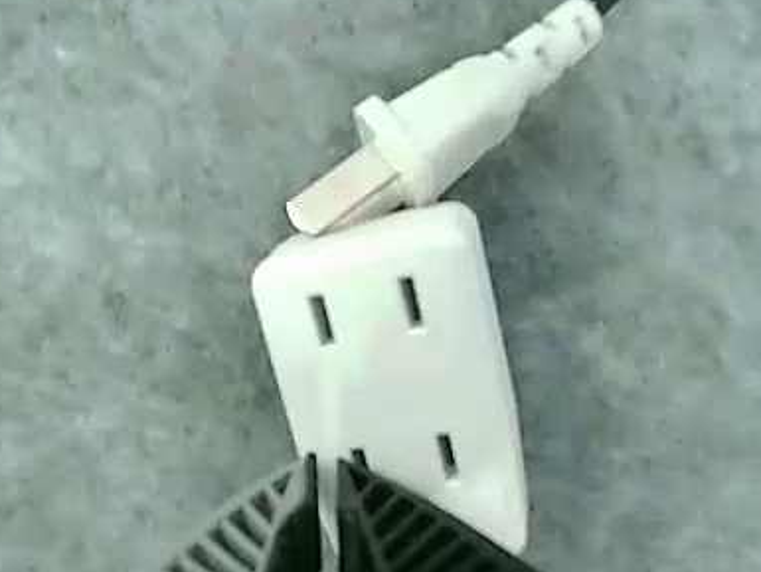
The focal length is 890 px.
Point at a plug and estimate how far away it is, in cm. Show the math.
Location: (423, 137)
Edges: (426, 80), (469, 167)
Span in pixels = √((469 − 426)² + (167 − 80)²) = 97 px
Actual span ≈ 1.3 cm
Depth = focal length × actual span / span in pixels = 890 × 1.3 / 97 = 11.9 cm
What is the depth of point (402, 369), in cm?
11.4
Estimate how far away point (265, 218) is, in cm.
13.7
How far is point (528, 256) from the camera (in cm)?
14.5
